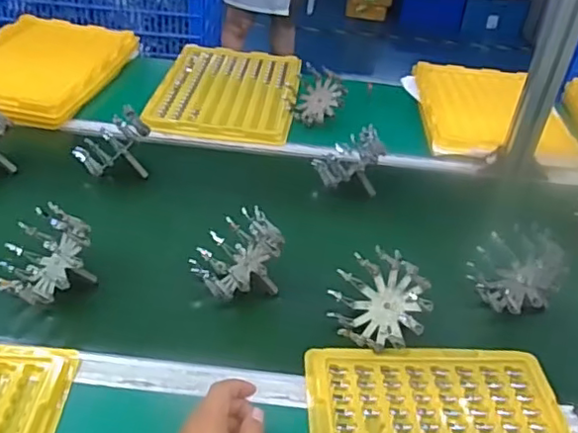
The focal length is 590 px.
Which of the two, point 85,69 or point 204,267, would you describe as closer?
point 204,267

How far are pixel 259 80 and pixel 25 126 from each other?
0.467m

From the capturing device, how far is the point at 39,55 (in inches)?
43.68

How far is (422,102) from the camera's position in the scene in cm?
115.2

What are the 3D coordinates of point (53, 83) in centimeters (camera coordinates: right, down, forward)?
(-41.3, -23.4, 104.4)

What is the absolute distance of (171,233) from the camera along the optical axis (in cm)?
90.6

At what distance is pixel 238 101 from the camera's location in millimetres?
1133

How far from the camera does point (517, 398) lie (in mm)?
618

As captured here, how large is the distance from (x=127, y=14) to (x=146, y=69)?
0.634 ft

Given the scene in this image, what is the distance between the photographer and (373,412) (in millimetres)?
591

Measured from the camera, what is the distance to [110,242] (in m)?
0.892

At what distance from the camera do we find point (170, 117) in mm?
1048

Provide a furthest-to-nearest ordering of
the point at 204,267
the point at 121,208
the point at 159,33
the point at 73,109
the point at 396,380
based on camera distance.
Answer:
the point at 159,33
the point at 73,109
the point at 121,208
the point at 204,267
the point at 396,380

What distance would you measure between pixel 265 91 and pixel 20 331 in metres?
0.682

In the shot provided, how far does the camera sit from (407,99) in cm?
118.3

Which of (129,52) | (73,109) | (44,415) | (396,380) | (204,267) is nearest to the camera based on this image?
(44,415)

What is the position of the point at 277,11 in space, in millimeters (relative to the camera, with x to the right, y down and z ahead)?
(-45, -821, 2373)

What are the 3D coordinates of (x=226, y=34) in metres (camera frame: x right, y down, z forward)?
(-0.259, -0.752, 2.447)

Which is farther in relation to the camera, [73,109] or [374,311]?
[73,109]

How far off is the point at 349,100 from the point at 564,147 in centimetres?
40.6

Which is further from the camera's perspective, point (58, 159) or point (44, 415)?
point (58, 159)

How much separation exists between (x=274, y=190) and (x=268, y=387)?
39.0cm

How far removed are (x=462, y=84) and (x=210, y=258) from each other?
2.652 feet
